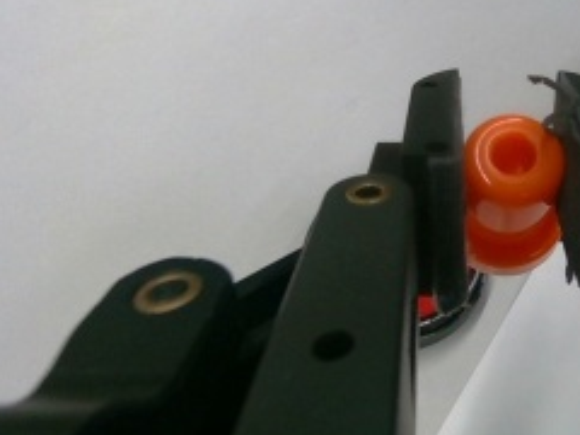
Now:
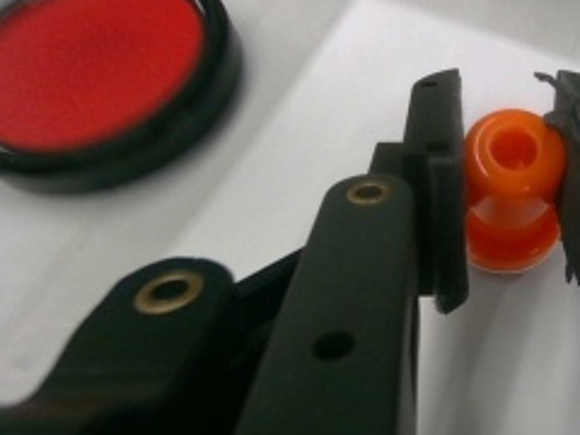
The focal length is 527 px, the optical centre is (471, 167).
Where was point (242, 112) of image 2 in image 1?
[490, 299]
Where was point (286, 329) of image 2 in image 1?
on the gripper
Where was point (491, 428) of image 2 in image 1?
out of view
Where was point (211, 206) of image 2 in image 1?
[478, 371]
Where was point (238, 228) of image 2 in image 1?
[498, 391]
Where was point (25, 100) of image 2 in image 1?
hidden
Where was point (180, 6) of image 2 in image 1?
hidden
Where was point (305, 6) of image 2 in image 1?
hidden
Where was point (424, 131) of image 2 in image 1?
on the gripper
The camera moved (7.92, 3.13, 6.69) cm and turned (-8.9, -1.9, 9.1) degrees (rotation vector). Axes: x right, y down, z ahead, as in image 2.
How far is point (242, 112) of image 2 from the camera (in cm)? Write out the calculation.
In image 1: (490, 299)
Lens distortion: small
With the camera's turn undone = (490, 299) rotated by (8.9, 1.9, -9.1) degrees = (521, 209)
Shift in x = 521 - 242 = 279 px
Pixels from centre = 521 - 471 = 50 px
Depth = (focal length * move right - pixels from centre * move ahead) / shift = (527 * 7.92 - 50 * 6.69) / 279 = (4173.84 - 334.5) / 279 = 3839.34 / 279 = 13.8 cm
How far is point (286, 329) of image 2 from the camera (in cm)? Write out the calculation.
In image 1: it moves with the camera, so can't triangulate
Estimated depth ≈ 5.1 cm
